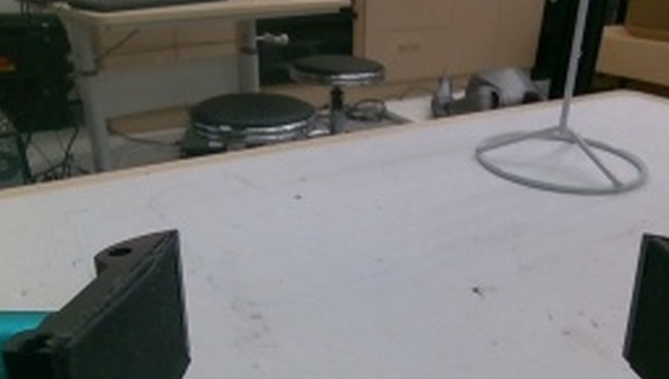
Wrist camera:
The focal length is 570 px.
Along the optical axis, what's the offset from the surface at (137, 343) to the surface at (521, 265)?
24.1 centimetres
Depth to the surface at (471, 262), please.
32.3 centimetres
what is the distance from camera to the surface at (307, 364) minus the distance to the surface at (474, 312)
-3.7 centimetres
